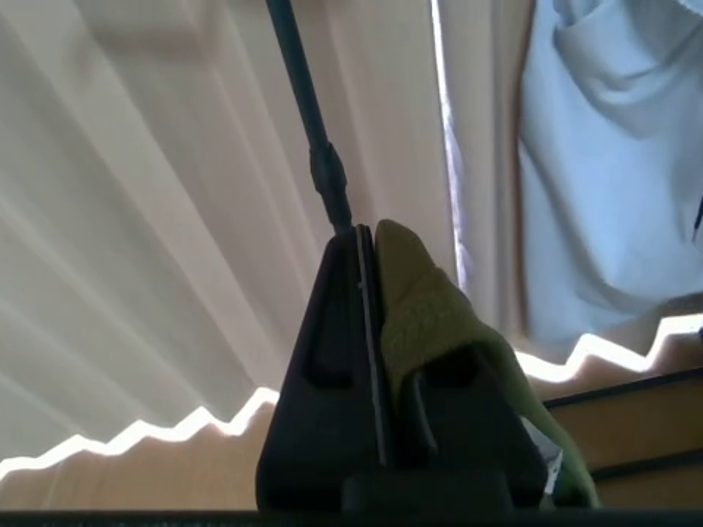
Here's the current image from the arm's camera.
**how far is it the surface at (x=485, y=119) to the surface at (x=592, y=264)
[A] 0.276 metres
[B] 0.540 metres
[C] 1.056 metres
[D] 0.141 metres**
A

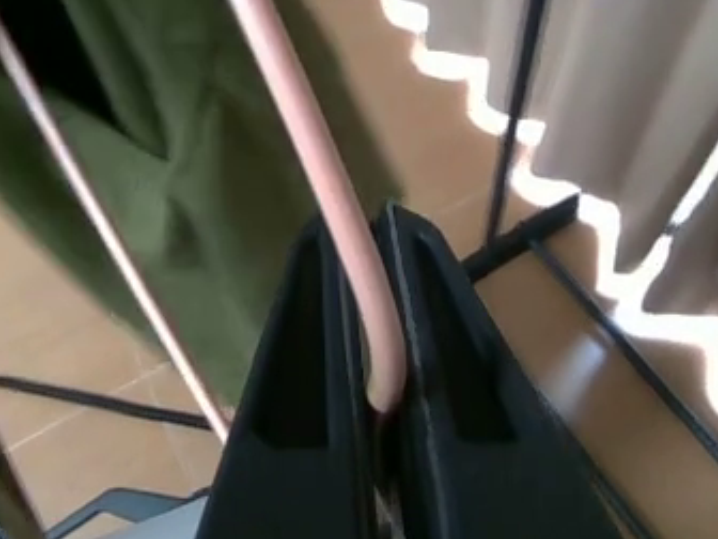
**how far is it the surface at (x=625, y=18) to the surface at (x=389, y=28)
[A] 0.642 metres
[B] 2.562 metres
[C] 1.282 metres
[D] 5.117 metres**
A

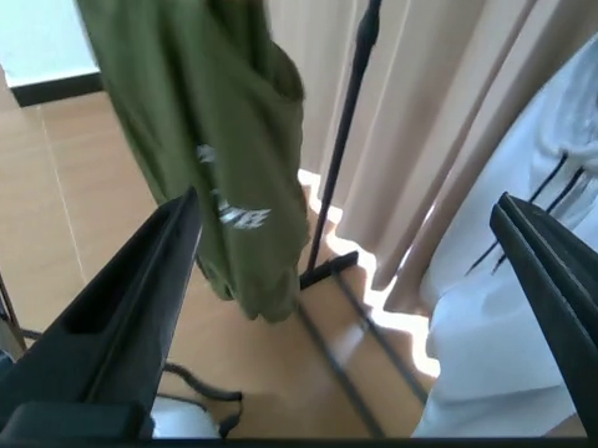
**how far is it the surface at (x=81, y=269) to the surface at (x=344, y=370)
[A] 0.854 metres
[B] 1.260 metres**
A

